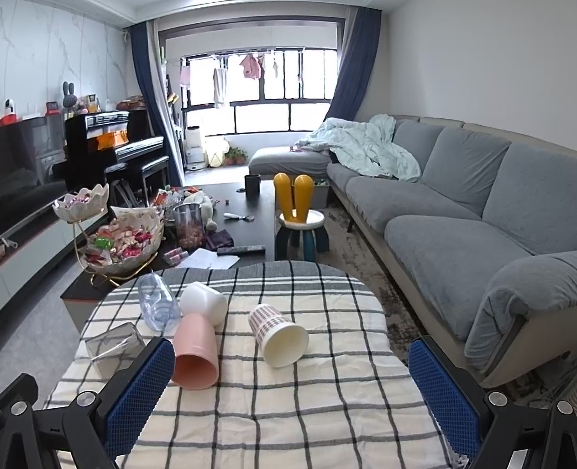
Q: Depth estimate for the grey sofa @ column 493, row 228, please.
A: 1104mm.
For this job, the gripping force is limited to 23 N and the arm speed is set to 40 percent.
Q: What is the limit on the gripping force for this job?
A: 23 N
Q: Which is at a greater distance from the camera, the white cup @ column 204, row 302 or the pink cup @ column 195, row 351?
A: The white cup.
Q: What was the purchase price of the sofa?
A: The purchase price of the sofa cannot be determined from the photograph.
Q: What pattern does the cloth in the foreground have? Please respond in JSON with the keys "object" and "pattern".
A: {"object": "cloth", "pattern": "dark checked lines on a pale background"}
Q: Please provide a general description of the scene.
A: The photograph shows a living room with a long sofa along the right side, a piano on the left and a bright window at the far end. In the foreground, several cups rest on a cloth-covered surface, with parts of a gripper visible at the lower edges. Behind them is a dark low table holding assorted items.
